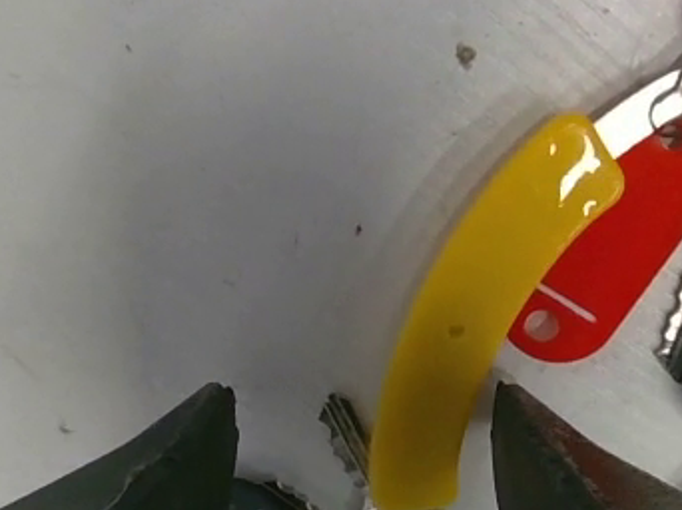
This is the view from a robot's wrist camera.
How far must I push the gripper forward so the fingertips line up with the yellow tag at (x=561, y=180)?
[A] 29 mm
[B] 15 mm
B
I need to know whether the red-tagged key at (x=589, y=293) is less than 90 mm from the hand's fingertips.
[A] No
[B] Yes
B
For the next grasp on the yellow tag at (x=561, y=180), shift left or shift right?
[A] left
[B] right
B
